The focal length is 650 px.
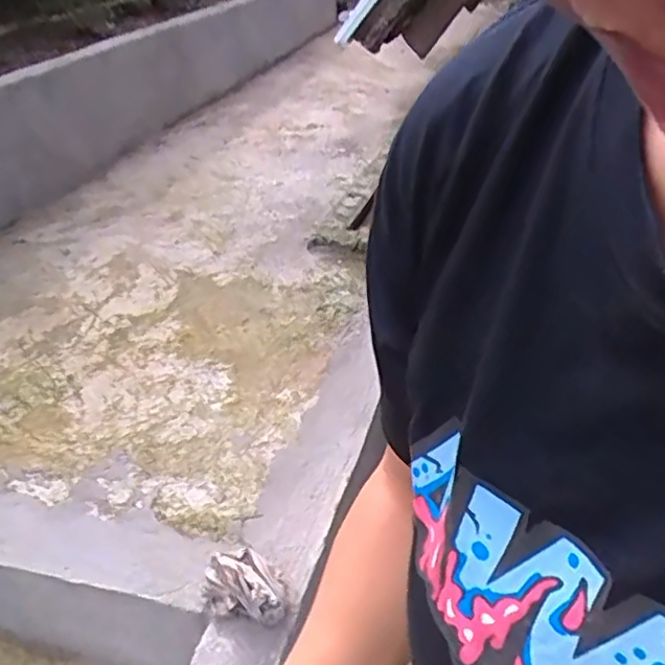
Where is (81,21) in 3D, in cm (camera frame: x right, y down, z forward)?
(-88.5, -109.5, 229.7)

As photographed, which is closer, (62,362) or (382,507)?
(382,507)

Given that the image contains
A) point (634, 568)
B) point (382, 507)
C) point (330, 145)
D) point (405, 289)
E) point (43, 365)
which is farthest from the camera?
point (330, 145)

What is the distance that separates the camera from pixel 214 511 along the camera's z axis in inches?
42.75

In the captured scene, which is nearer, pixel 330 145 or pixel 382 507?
pixel 382 507

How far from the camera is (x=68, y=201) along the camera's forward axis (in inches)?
77.20

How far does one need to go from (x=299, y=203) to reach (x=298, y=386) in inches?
36.74

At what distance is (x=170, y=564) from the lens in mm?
1007

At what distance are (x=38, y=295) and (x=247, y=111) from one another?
1.471 meters

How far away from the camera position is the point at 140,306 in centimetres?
163.6

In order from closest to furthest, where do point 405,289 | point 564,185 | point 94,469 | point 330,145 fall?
point 564,185, point 405,289, point 94,469, point 330,145

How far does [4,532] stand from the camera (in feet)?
3.431

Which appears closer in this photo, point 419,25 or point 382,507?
point 382,507

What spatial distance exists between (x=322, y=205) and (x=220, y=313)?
0.628 metres

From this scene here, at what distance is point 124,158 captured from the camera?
88.62 inches

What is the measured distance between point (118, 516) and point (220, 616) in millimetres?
279

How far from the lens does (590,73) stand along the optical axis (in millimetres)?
213

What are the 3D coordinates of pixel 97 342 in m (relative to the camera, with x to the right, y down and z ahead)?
(-0.542, 0.023, 1.506)

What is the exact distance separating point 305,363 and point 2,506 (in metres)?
0.644

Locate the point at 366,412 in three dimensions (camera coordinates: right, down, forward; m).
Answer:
(0.066, 0.156, 1.270)

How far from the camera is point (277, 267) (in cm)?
181.2

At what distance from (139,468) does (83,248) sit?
96.1 cm

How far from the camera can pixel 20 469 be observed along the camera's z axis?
1163 mm
